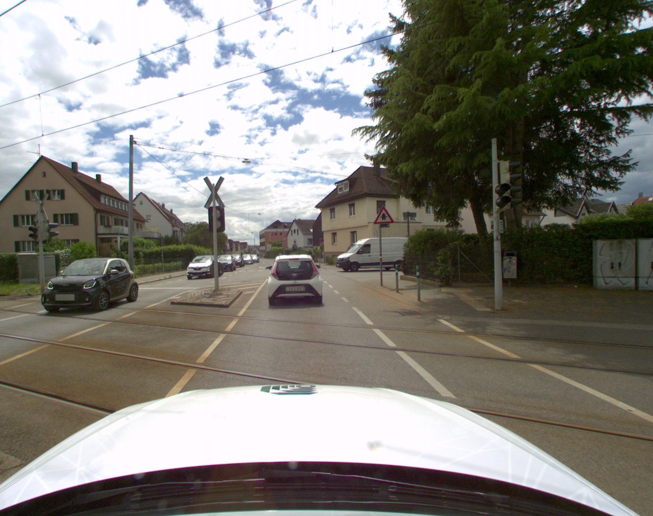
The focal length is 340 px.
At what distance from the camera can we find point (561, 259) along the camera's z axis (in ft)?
37.4

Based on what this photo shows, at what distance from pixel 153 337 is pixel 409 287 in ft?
31.0

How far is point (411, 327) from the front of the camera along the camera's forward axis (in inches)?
282

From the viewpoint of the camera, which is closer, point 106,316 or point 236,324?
point 236,324

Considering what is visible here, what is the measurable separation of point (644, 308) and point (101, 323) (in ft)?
40.3

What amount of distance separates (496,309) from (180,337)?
720cm

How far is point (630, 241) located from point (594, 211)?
55.8 meters

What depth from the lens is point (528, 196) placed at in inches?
627

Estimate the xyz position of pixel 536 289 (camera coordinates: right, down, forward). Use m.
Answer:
(6.16, 0.93, 11.01)

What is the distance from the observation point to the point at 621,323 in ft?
23.9

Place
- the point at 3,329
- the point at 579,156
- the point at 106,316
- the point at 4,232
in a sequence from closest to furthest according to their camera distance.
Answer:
the point at 3,329 < the point at 106,316 < the point at 579,156 < the point at 4,232

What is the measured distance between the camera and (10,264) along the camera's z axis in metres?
15.2

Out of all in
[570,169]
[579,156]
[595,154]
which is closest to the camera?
[570,169]

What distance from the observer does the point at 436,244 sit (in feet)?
43.8

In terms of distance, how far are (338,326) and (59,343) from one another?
5.31 meters

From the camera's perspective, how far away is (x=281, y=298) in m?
9.87

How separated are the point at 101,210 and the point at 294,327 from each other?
128 feet

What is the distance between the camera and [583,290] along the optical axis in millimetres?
10554

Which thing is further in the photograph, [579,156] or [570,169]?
[579,156]

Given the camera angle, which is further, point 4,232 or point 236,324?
point 4,232

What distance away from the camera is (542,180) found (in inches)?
549

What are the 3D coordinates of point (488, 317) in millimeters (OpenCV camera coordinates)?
(3478, 1293, 7956)

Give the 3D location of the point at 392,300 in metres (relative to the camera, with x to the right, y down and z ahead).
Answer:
(1.92, 1.28, 10.68)
